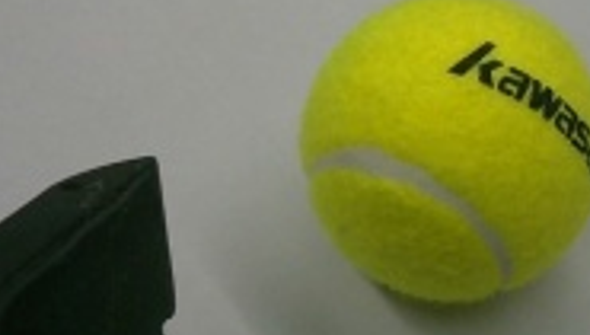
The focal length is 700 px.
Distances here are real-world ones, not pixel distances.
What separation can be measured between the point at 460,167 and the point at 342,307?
2.35 inches

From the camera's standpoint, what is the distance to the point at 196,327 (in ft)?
0.547

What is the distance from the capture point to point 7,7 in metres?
0.245

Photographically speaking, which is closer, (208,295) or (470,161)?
(470,161)

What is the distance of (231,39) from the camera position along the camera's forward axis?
8.94 inches

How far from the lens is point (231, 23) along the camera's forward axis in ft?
0.762

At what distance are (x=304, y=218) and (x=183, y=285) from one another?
0.108 feet

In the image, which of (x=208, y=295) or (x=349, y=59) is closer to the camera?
(x=349, y=59)

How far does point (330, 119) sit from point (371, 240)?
0.024 m

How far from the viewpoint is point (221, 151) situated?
198mm

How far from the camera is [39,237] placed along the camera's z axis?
0.075 m

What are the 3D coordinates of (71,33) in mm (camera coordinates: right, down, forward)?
(-68, -42, 235)

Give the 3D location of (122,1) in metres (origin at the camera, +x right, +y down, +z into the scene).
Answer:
(-0.055, -0.055, 0.243)

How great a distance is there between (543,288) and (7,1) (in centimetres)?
19.3

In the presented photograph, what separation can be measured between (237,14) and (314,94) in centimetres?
10.4

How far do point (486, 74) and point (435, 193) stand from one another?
2.3 cm

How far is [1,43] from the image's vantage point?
0.768 ft

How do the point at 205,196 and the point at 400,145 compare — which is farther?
the point at 205,196

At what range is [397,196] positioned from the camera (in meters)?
0.124

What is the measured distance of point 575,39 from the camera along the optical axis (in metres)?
0.214

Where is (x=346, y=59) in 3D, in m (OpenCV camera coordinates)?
(0.010, -0.021, 0.133)
